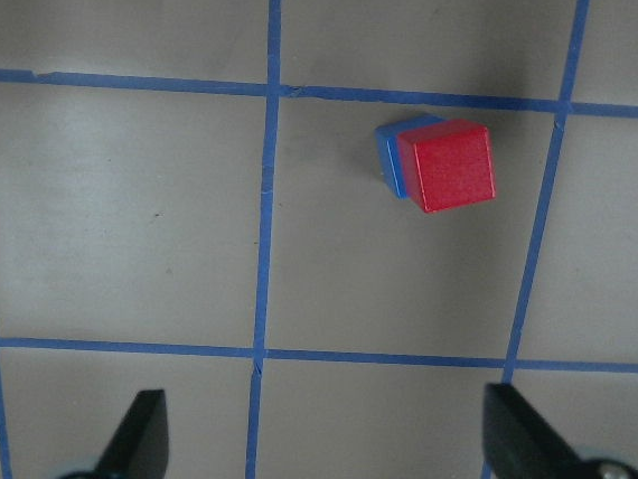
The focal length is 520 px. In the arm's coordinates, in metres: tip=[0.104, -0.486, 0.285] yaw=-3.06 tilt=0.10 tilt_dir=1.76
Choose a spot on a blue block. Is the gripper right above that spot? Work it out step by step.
Blue block: at (386, 134)
Spot straight below the gripper: (293, 205)
Gap right in the image ≈ 0.070 m
Gap up in the image ≈ 0.060 m
Image right, in the arm's axes = (cos(yaw), sin(yaw)) = (cos(-3.06), sin(-3.06)) = (-0.997, -0.082)
Image up, in the arm's axes = (-sin(yaw), cos(yaw)) = (0.082, -0.997)
Move = gap right × image right + gap up × image up = 0.070 × (-0.997, -0.082) + 0.060 × (0.082, -0.997) = (-0.065, -0.066) m
New position = tip + move = (0.104, -0.486) + (-0.065, -0.066) = (0.039, -0.552) m
Length of the move = √((-0.065)² + (-0.066)²) = 0.093 m
Lined up (within 0.02 m)? 0.093 ≥ 0.02, so no
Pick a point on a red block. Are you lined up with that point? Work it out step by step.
Red block: at (446, 157)
Spot straight below the gripper: (293, 205)
Gap right in the image ≈ 0.095 m
Gap up in the image ≈ 0.050 m
Image right, in the arm's axes = (cos(yaw), sin(yaw)) = (cos(-3.06), sin(-3.06)) = (-0.997, -0.082)
Image up, in the arm's axes = (-sin(yaw), cos(yaw)) = (0.082, -0.997)
Move = gap right × image right + gap up × image up = 0.095 × (-0.997, -0.082) + 0.050 × (0.082, -0.997) = (-0.091, -0.058) m
New position = tip + move = (0.104, -0.486) + (-0.091, -0.058) = (0.013, -0.544) m
Length of the move = √((-0.091)² + (-0.058)²) = 0.108 m
Lined up (within 0.02 m)? 0.108 ≥ 0.02, so no
